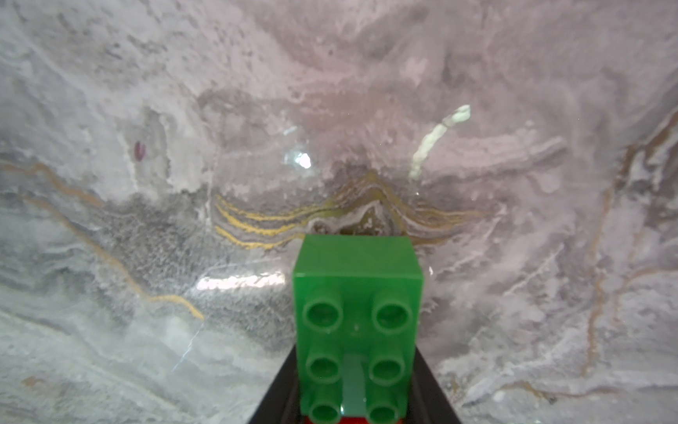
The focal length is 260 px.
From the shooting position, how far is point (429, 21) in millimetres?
63

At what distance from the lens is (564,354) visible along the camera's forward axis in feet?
0.31

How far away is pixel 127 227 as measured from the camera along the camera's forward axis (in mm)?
86

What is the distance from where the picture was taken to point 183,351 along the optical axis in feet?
0.34

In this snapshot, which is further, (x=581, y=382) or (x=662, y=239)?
(x=581, y=382)

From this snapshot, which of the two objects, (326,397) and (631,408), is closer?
(326,397)

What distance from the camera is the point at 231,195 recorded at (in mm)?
81

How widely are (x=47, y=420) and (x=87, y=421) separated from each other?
0.055ft

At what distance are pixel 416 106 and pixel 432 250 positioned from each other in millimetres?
41

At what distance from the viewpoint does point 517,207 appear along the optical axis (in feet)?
0.25

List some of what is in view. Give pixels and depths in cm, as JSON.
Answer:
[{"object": "green brick", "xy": [357, 284], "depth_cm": 6.5}]

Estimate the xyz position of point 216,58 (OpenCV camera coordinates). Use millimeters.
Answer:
(-31, -37, 68)

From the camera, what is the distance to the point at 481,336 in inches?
3.67

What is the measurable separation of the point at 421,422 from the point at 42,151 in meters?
0.12

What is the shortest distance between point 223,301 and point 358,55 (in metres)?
0.08

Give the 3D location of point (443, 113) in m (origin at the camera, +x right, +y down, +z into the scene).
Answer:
(0.028, -0.025, 0.069)

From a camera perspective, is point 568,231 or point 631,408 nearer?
point 568,231

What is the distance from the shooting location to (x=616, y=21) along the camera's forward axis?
0.06 metres
